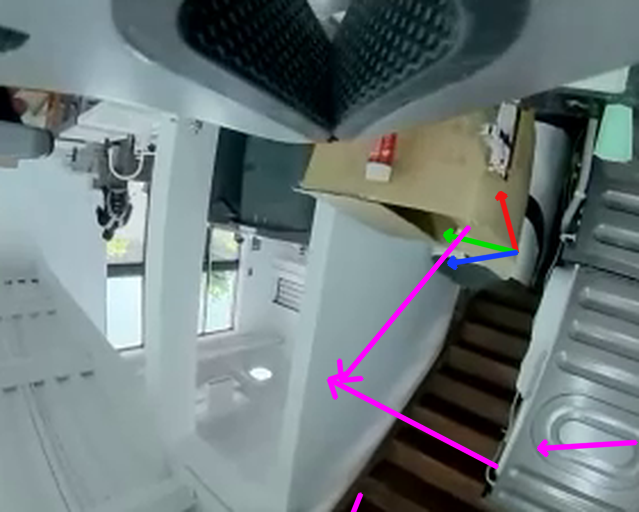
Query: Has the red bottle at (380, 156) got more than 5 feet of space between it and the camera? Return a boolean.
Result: False
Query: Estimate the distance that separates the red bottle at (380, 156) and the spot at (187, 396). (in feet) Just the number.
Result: 6.2
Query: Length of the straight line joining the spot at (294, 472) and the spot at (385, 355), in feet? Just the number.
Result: 2.7
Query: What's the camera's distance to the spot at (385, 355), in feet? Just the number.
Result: 6.3
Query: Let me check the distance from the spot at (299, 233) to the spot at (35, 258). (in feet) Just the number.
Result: 19.2
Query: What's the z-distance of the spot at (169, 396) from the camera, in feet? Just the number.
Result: 6.2
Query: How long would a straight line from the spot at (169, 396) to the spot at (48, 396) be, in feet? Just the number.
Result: 5.4
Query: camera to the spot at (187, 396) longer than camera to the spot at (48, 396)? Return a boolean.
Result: False
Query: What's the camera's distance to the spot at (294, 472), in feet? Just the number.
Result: 4.8
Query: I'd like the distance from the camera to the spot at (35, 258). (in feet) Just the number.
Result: 16.4
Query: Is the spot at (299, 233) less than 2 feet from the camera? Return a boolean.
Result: False
